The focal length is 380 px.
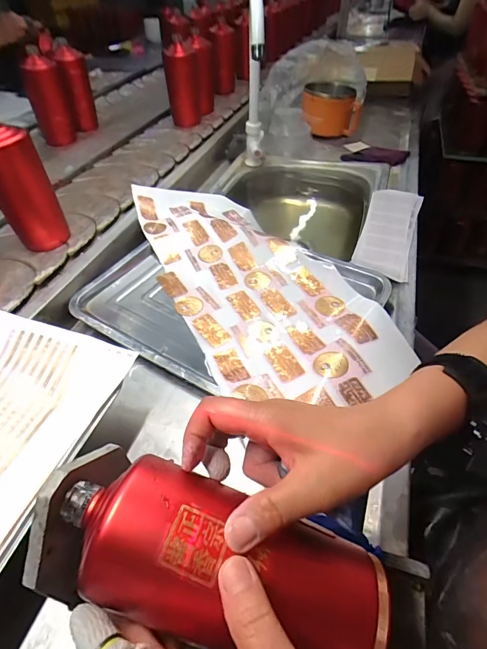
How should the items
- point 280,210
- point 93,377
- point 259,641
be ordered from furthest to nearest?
point 280,210 → point 93,377 → point 259,641

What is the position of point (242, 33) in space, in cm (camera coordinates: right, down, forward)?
(-0.2, -93.9, 121.4)

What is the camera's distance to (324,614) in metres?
0.21

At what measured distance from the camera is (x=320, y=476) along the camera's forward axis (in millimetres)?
213

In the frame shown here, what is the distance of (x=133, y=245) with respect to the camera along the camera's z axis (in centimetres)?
63.2

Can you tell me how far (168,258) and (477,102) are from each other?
1.31 m

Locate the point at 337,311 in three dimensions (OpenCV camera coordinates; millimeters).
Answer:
(125, -18, 503)

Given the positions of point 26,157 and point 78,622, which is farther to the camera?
point 26,157

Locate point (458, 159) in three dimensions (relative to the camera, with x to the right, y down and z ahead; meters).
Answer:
(0.819, -0.628, 1.436)

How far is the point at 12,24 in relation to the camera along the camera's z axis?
133.3cm

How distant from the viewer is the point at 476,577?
0.817 feet

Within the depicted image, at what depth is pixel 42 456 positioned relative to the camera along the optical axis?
337 mm

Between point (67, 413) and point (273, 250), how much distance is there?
0.38 m

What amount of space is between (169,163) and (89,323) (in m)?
0.50

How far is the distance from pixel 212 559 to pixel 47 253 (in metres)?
0.56

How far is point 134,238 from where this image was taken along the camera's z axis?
637 millimetres

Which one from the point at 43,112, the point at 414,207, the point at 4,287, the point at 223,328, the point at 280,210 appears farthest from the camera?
the point at 43,112

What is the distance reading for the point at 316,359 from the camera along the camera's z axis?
1.454ft

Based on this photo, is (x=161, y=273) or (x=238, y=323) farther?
(x=161, y=273)

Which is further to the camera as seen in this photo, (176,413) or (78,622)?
(176,413)

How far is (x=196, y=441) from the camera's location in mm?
244

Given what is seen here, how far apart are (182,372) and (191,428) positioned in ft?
0.66

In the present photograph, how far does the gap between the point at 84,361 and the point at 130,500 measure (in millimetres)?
202
